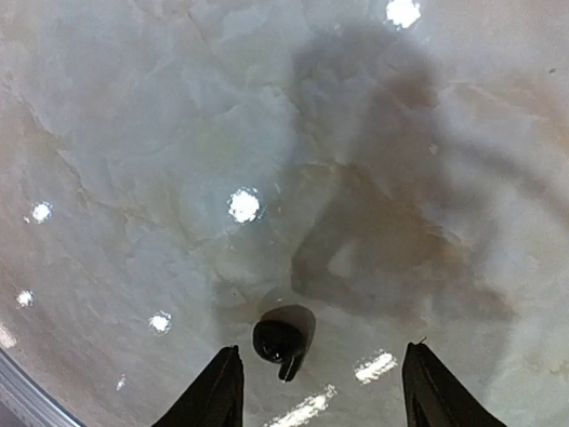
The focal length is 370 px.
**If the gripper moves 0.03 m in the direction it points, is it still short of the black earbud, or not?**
No

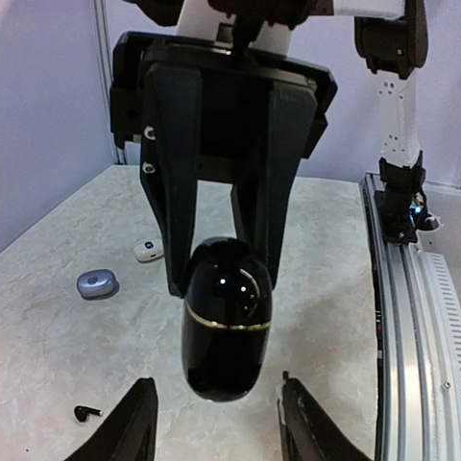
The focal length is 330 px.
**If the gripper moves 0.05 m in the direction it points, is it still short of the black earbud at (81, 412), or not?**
Yes

